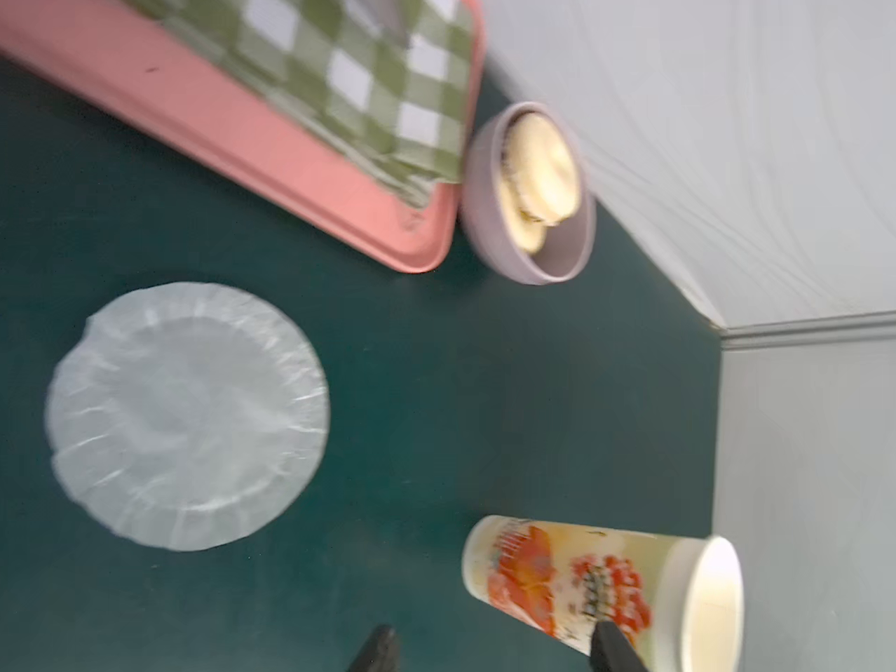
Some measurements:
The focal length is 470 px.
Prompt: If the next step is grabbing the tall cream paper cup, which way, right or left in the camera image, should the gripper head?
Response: right

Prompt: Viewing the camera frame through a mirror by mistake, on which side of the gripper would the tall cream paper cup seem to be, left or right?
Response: left

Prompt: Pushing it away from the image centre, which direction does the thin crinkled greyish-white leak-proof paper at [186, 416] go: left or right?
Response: left

